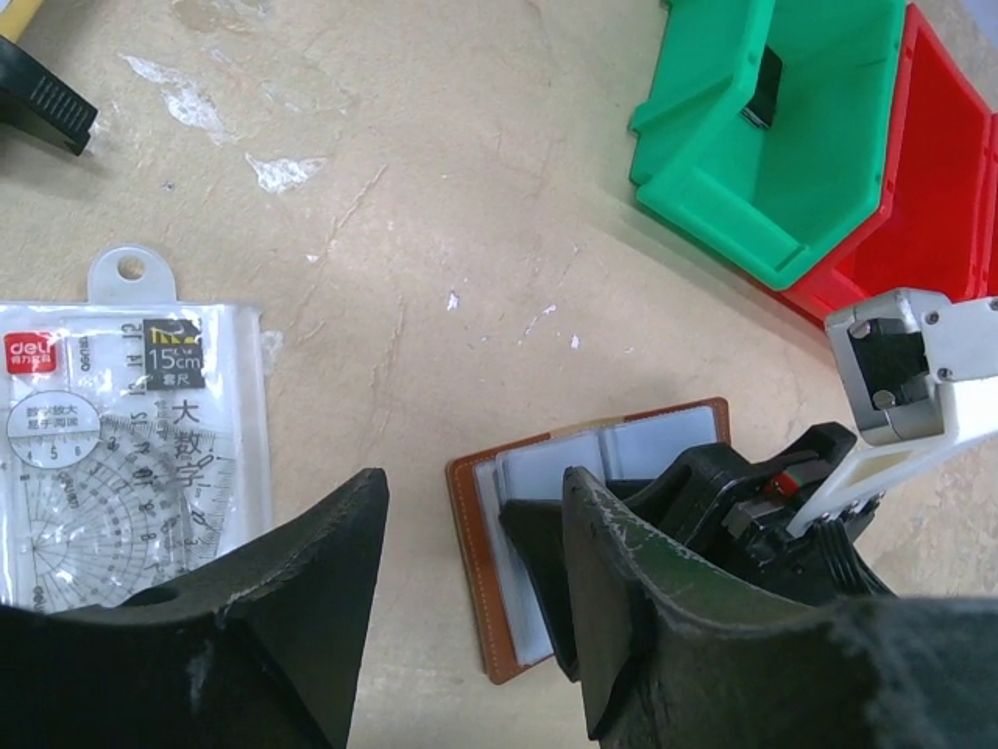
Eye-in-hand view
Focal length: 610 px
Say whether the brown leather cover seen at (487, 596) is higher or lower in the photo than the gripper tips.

Lower

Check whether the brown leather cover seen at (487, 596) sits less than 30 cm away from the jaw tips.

Yes

